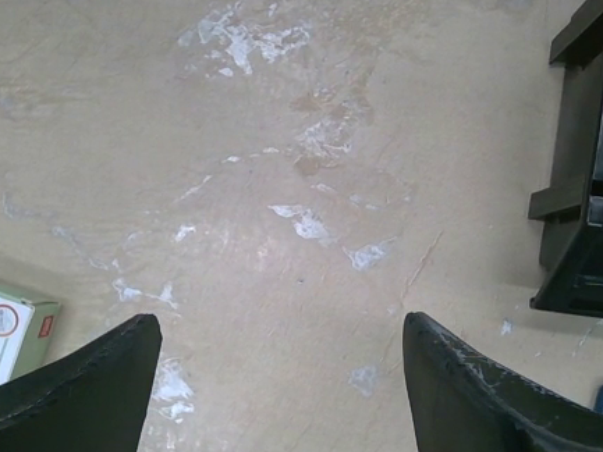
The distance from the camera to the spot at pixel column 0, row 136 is 0.333m.
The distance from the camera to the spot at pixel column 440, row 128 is 0.312m.
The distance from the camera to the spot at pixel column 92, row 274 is 0.321m.
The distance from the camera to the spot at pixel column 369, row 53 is 0.318m.
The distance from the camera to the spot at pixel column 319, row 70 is 0.320m.
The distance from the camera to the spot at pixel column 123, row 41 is 0.331m.
